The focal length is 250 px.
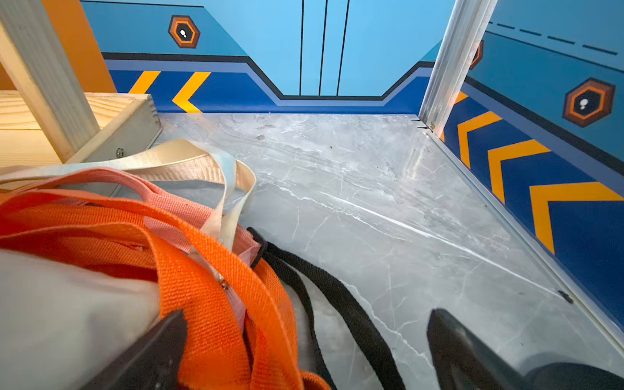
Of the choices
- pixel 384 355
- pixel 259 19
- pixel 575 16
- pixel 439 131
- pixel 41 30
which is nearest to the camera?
pixel 384 355

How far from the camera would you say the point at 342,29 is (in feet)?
1.321

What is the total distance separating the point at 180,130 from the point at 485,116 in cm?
48.5

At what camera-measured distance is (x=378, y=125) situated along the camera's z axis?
42.6cm

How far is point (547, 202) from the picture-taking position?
0.314 meters

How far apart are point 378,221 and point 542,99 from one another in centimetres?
26.4

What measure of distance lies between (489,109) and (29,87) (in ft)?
1.796

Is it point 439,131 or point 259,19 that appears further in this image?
point 439,131

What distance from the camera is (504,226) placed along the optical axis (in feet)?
0.900

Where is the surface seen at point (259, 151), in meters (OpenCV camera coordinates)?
(-0.075, -0.059, 0.347)

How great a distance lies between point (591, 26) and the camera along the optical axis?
259 millimetres

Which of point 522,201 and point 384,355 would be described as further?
point 522,201

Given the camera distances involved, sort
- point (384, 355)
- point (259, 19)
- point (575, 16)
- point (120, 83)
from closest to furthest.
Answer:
point (384, 355) → point (575, 16) → point (259, 19) → point (120, 83)

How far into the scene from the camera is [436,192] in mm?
308

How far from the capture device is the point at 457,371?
0.084m

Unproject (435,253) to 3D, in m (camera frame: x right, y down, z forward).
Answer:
(0.118, 0.052, 0.242)

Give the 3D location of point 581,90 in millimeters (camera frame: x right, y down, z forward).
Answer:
(297, -108, 272)

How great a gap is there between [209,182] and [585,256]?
0.429 meters

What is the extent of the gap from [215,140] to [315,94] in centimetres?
21.2

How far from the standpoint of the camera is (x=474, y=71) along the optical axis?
412 mm

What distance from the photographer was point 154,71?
1.325ft

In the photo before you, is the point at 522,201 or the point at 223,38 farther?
the point at 223,38

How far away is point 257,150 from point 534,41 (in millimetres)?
389
